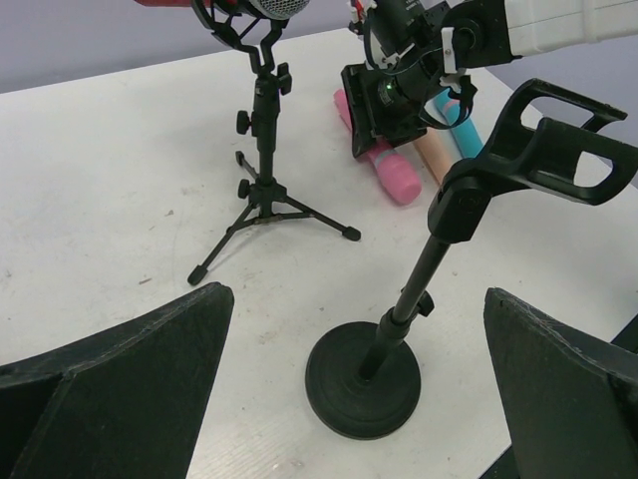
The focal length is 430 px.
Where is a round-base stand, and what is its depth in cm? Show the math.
Pixel: (365, 408)
Endpoints: (313, 350), (411, 414)
Size in pixels = √((411 - 313)² + (414 - 350)²) = 117 px
True size ≈ 11.4 cm
Depth = focal length × true size / size in pixels = 430 × 11.4 / 117 = 41.9 cm
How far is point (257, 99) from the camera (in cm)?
37.5
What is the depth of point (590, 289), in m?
0.56
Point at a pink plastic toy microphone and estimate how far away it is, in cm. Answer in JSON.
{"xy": [398, 175], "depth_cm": 56.3}
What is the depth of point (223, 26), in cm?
31.6
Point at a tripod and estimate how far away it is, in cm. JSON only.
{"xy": [262, 192], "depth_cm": 46.3}
